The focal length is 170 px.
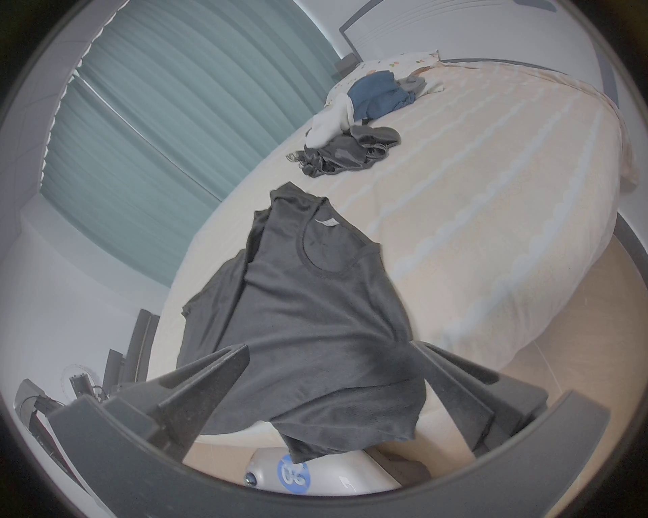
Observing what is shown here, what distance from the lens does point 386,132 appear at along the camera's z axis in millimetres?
273

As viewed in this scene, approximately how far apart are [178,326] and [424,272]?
2.451 feet

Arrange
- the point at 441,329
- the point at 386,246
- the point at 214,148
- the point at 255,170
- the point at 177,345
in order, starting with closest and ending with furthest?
the point at 441,329 < the point at 386,246 < the point at 177,345 < the point at 255,170 < the point at 214,148

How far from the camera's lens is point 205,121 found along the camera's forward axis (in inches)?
41.17

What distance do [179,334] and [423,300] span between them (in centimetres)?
69.4

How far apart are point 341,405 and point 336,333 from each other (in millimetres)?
67

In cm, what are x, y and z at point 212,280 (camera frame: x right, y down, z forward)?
(-31.4, 6.0, 44.2)

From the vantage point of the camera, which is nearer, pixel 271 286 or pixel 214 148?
pixel 271 286

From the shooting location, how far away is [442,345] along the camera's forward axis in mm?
113

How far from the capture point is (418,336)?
12.7 cm

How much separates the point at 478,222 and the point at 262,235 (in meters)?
0.356

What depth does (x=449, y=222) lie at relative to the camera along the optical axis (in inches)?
6.18

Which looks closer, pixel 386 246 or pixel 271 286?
pixel 386 246

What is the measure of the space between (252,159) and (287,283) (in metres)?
1.610

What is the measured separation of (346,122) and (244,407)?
0.580m

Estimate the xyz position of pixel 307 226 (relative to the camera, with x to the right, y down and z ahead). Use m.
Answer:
(-0.027, -0.056, 0.302)

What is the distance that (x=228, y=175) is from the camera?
1424mm

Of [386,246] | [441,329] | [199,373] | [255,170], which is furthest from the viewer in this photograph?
[255,170]

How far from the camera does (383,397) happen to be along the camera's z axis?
110 mm

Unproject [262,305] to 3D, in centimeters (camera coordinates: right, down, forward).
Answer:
(-9.6, 7.3, 26.2)

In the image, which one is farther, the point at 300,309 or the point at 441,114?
the point at 441,114

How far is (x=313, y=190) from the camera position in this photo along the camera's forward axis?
1.208 ft

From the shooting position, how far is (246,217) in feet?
1.855
